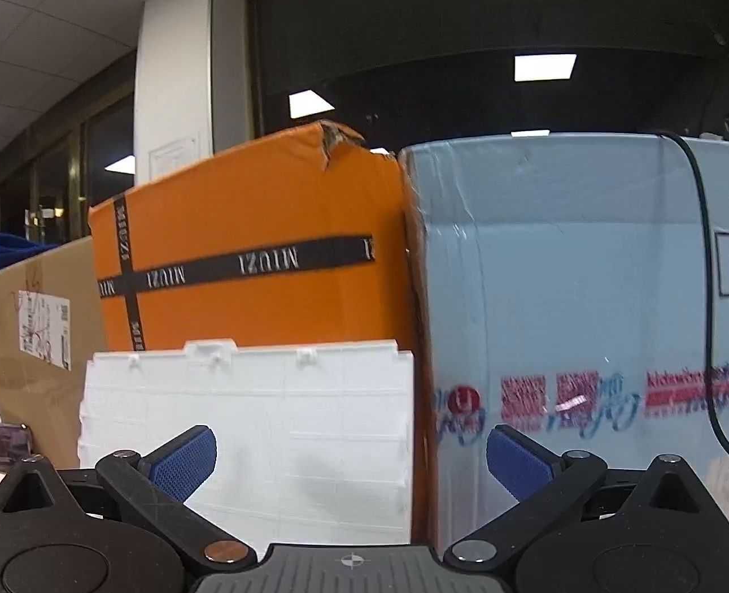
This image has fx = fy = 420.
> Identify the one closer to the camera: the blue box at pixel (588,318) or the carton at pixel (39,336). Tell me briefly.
The blue box.
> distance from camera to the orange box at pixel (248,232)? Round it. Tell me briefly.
Approximately 20 cm.
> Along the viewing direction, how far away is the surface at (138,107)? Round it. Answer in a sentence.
The camera is 179 cm from the surface at (138,107).
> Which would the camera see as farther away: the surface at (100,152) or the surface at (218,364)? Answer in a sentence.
The surface at (100,152), it's more distant.
